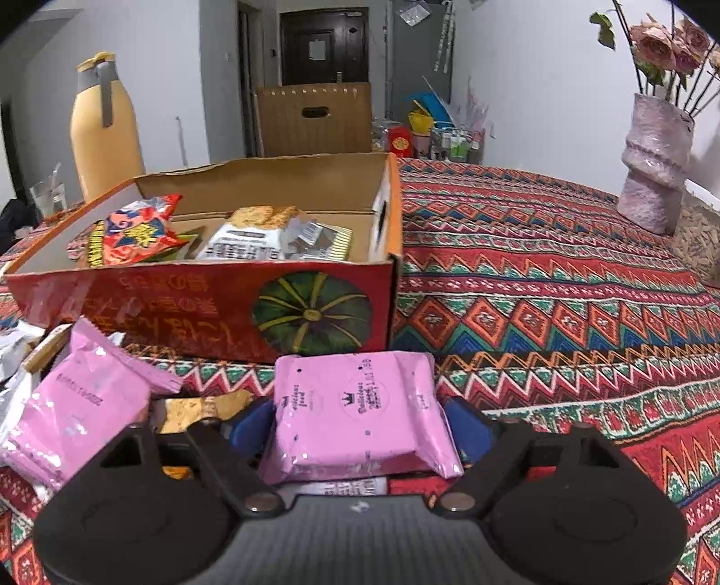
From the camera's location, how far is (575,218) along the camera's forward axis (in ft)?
1.25

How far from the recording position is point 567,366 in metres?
0.18

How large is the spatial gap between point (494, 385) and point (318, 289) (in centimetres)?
10.7

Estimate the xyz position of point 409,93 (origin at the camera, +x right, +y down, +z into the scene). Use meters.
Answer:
(0.408, -1.942, 2.304)

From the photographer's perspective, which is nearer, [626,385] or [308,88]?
[626,385]

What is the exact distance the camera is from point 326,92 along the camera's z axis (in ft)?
3.02

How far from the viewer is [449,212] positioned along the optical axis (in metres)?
0.36

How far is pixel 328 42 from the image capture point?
3216mm

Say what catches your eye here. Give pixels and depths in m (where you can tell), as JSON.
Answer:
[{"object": "brown carton", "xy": [314, 119], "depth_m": 0.943}, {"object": "pink vase", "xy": [654, 171]}, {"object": "pink packet", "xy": [355, 413], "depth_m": 0.118}]

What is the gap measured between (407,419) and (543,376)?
108 millimetres

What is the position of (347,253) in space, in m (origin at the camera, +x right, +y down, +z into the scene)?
(-0.011, -0.060, 0.276)

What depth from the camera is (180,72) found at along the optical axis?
1.77 metres

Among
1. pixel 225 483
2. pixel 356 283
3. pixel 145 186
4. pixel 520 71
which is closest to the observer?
pixel 225 483

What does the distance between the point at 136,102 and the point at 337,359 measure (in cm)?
319.8

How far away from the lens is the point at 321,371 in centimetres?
13.1

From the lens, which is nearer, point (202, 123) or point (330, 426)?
point (330, 426)

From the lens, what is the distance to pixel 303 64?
11.241ft

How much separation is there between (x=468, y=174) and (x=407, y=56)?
99.74 inches
